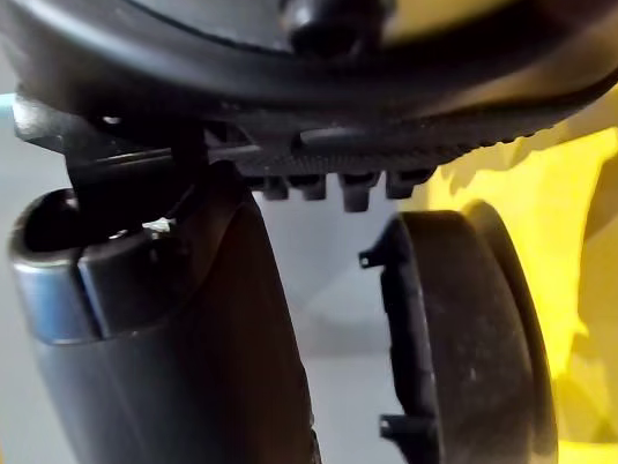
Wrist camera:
point 411,151 depth (millimetres): 79
point 516,99 depth estimate (millimetres): 62
estimated 3D distance, point 351,137 to point 593,352 (millimetres): 123
depth to point 578,176 (millimetres): 127
distance camera to point 351,137 (millimetres): 71
point 126,100 camera depth (millimetres): 61
